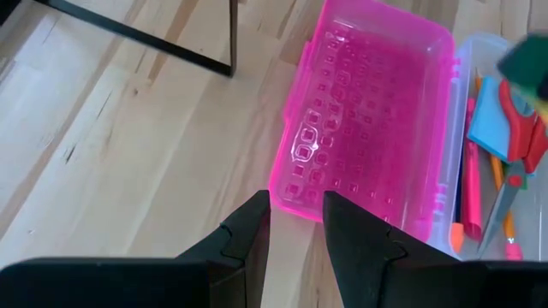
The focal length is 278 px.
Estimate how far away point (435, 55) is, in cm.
27.8
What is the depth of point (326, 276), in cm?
22.9
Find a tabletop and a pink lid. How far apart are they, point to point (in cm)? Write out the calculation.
Tabletop: at (129, 145), depth ≈ 23.1 cm
Pink lid: at (360, 120), depth ≈ 26.3 cm
Gap in the image plane ≈ 20.4 cm
Depth gap = 26.3 − 23.1 = 3.2 cm
Total distance = √(gap in the image plane² + depth gap²) = √(20.4² + 3.2²) = 20.6 cm
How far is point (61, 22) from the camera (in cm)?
24.7
